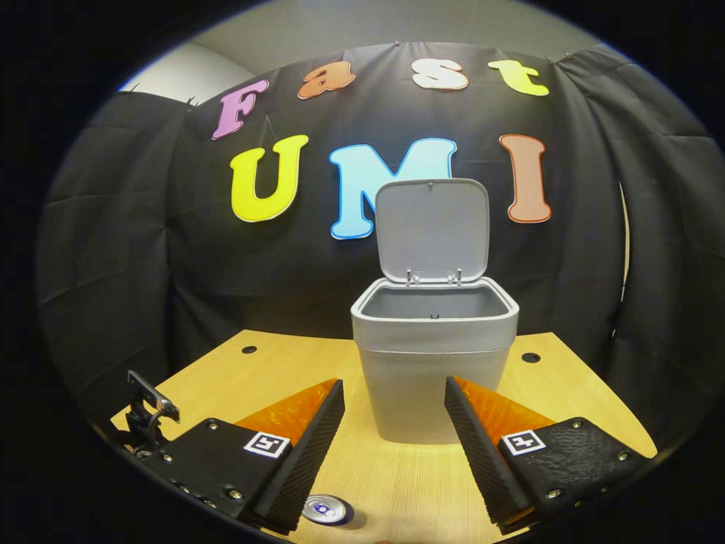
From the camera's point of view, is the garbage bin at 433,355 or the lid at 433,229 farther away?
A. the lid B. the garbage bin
A
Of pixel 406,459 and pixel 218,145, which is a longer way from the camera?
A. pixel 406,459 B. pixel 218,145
B
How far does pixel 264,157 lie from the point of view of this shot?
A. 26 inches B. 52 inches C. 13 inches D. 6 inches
A
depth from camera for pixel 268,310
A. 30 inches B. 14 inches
A
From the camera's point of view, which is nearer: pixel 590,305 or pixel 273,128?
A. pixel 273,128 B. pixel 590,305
B
